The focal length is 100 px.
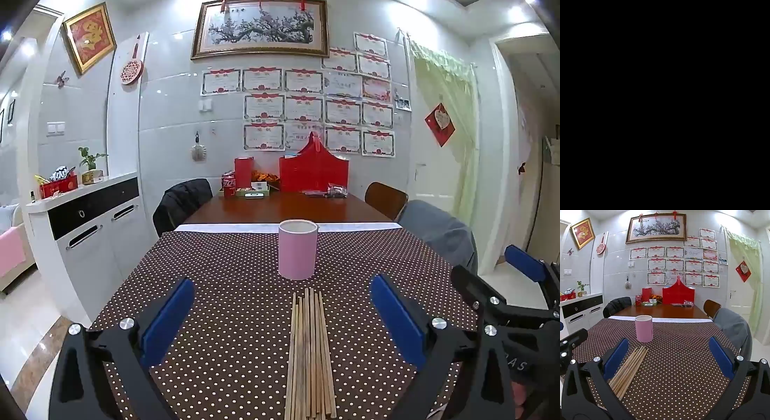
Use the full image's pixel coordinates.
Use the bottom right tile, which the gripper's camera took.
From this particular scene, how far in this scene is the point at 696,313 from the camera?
0.769 meters

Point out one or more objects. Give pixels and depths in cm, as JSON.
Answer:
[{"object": "chopsticks", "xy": [629, 370], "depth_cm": 24.6}, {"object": "pink holder", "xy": [644, 328], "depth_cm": 38.4}]

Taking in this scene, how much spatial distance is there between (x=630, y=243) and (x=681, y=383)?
1602mm

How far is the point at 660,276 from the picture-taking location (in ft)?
4.029

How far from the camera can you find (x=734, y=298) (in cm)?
123.0

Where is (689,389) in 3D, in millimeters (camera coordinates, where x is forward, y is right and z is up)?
(185, 57, -180)

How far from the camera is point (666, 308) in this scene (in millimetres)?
932

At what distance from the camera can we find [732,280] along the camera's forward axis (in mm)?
1168

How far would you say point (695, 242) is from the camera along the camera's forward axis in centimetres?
107.3

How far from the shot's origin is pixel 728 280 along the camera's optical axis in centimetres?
117.3

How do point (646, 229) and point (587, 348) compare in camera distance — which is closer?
point (587, 348)

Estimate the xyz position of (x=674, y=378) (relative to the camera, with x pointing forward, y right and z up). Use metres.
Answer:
(0.227, 0.024, -0.169)

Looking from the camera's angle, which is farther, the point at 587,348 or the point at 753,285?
the point at 753,285

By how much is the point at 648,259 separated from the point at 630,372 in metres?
1.312

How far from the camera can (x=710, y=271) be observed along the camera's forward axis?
45.64 inches

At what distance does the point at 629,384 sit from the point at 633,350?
16.0 centimetres

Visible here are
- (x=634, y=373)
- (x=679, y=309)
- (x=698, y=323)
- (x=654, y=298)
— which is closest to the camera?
(x=634, y=373)

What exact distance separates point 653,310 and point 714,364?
675mm
